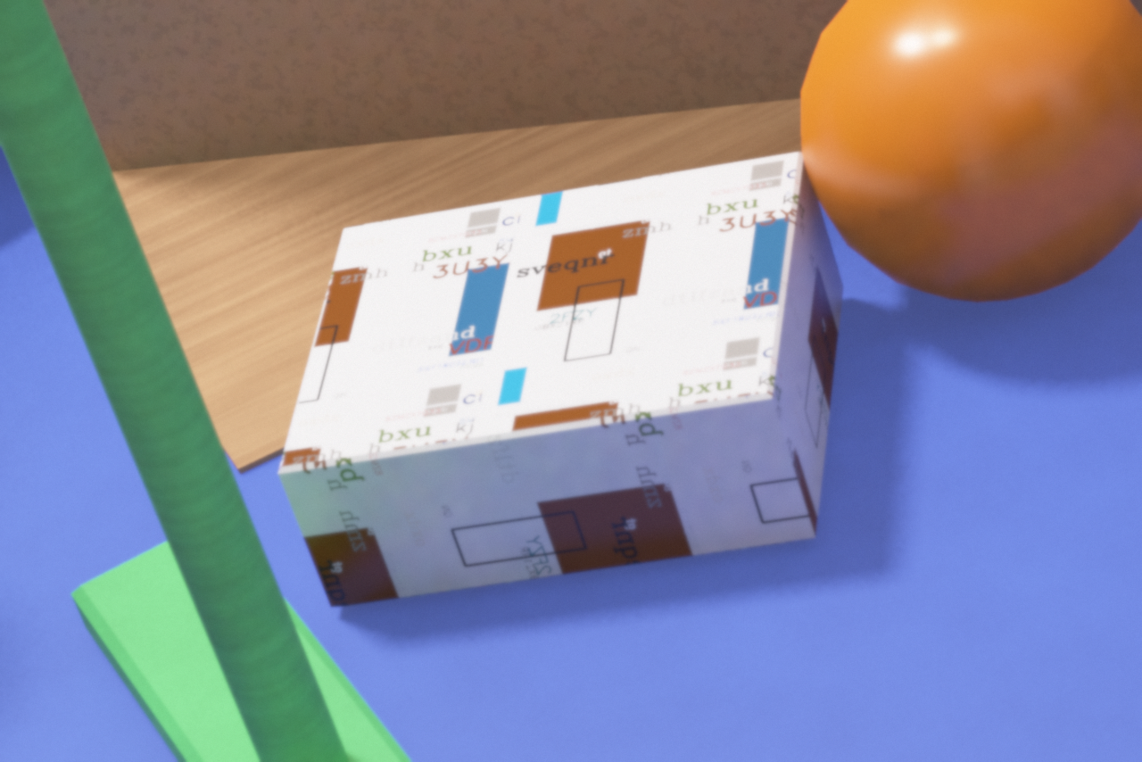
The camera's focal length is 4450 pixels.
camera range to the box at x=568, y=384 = 75.3 centimeters
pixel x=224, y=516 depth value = 68.6 centimeters
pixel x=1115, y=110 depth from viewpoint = 76.2 centimeters
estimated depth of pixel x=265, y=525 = 80.2 centimeters
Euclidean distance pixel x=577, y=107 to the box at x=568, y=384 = 13.8 centimeters
